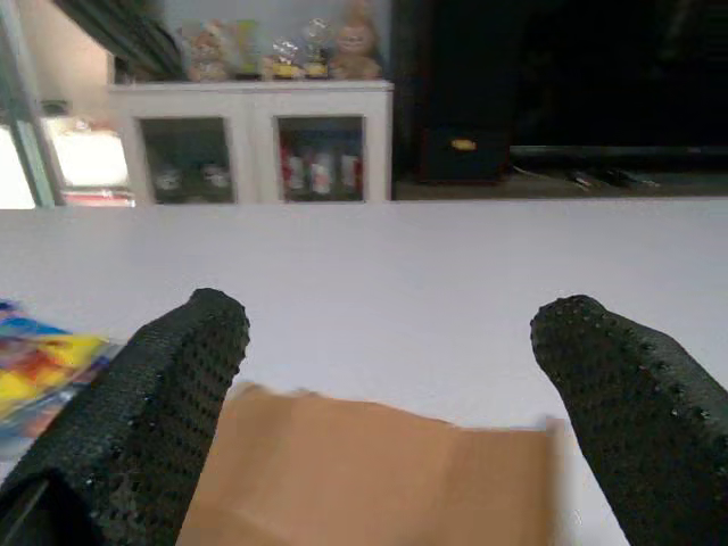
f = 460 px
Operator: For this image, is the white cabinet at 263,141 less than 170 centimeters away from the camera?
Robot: Yep.
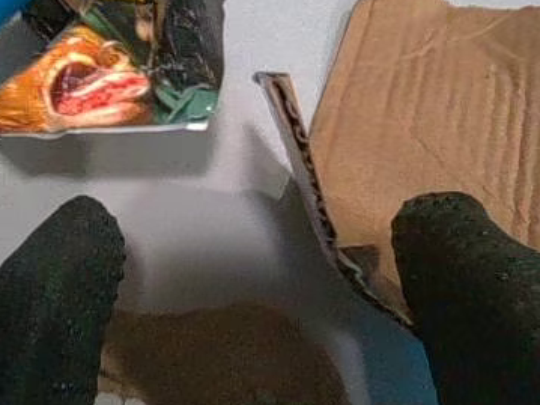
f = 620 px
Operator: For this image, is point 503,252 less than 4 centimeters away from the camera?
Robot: Nope.
